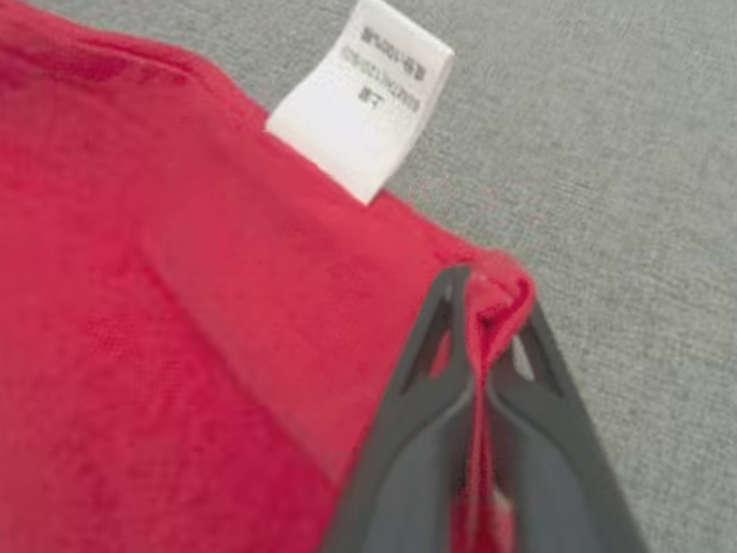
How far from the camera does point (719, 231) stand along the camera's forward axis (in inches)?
7.15

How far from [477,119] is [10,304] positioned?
0.129 m

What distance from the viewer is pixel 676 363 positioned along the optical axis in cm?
16.1

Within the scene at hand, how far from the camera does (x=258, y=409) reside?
0.508 ft

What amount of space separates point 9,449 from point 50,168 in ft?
0.245

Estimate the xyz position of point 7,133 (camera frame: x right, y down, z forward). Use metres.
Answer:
(-0.097, -0.039, 0.199)

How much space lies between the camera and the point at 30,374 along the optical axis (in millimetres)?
164

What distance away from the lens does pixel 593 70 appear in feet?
0.717

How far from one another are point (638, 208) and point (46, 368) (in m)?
0.150

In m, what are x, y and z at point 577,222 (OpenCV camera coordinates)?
(0.055, -0.014, 0.183)

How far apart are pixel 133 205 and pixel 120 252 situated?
0.50 inches

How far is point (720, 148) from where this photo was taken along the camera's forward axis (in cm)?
20.0

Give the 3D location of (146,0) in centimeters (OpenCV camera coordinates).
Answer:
(-7.2, -9.1, 23.5)

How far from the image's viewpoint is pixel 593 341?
0.537 feet

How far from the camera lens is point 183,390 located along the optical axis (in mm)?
159

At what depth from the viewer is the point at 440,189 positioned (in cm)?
18.9
